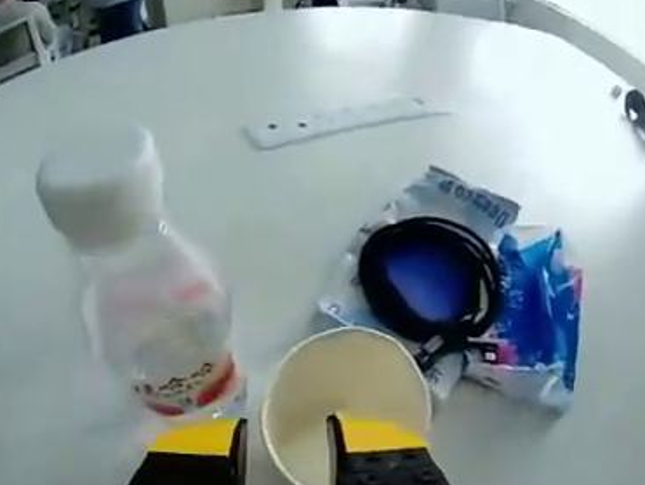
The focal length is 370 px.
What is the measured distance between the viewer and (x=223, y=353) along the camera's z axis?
4.89 inches

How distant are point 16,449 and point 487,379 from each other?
1.067 feet

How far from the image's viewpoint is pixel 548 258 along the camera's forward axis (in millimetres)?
262

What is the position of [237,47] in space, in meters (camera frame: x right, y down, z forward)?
(-0.145, -0.358, 0.593)

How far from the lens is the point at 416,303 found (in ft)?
0.828

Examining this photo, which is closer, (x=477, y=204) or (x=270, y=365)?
(x=270, y=365)

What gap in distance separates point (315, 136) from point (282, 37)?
38.1cm

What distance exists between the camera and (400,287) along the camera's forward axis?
0.857ft

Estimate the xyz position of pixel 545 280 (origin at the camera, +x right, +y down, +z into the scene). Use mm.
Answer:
(172, 26, 245)

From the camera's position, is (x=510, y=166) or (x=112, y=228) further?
(x=510, y=166)

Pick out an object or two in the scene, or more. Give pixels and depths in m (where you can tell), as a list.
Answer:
- glossy blue packet [536, 322]: 0.230 m
- round table [204, 94]: 0.459 m
- upright cream paper cup [348, 395]
- clear plastic bottle [139, 287]

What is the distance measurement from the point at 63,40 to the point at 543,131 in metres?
2.498

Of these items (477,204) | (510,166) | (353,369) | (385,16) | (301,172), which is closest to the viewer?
(353,369)

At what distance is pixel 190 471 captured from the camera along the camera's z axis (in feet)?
0.241

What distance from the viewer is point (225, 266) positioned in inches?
10.76

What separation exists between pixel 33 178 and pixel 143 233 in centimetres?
38.6

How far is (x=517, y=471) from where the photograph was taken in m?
0.186

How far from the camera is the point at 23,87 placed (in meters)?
0.514
